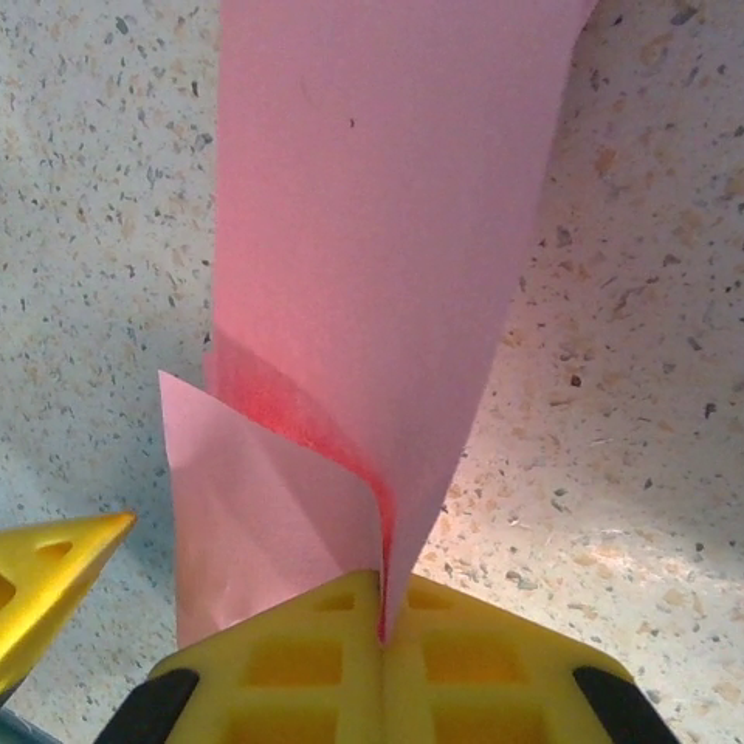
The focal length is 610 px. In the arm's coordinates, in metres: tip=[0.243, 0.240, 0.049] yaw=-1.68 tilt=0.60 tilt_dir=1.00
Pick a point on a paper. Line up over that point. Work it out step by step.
Paper: at (388, 127)
Spot straight below the gripper: (483, 510)
Offset right in the picture ≈ -0.017 m
Offset up in the picture ≈ 0.076 m
Picture right, in the arm's axes = (cos(yaw), sin(yaw)) = (cos(-1.68), sin(-1.68)) = (-0.109, -0.994)
Picture up, in the arm's axes = (-sin(yaw), cos(yaw)) = (0.994, -0.109)
Move = offset right × picture right + offset up × picture up = -0.017 × (-0.109, -0.994) + 0.076 × (0.994, -0.109) = (0.077, 0.009) m
Target = tip + move = (0.243, 0.240) + (0.077, 0.009) = (0.320, 0.249) m
Distance to move = √(0.077² + 0.009²) = 0.078 m
Lined up already (within 0.02 m)? 0.078 ≥ 0.02, so no
